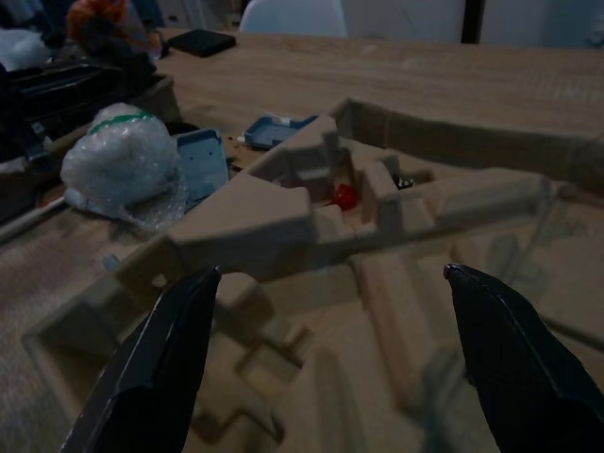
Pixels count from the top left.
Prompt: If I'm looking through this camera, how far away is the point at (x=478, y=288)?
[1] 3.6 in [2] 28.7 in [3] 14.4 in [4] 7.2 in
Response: 1

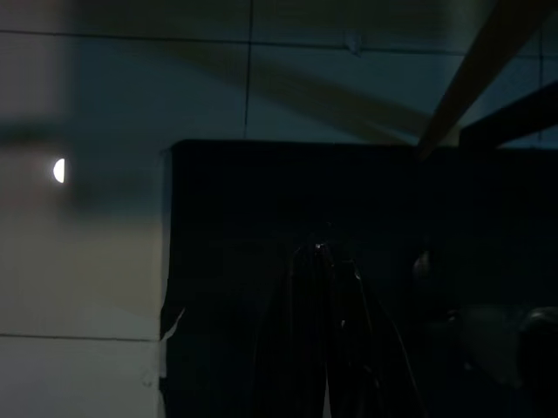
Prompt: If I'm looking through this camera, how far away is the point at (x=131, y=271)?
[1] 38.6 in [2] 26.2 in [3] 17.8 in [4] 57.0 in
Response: 2

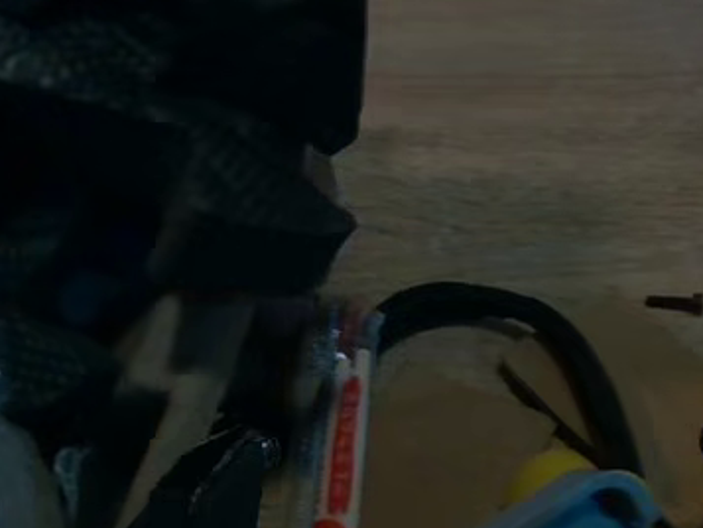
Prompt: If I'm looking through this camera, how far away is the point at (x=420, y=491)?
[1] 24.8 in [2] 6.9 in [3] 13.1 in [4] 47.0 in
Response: 2

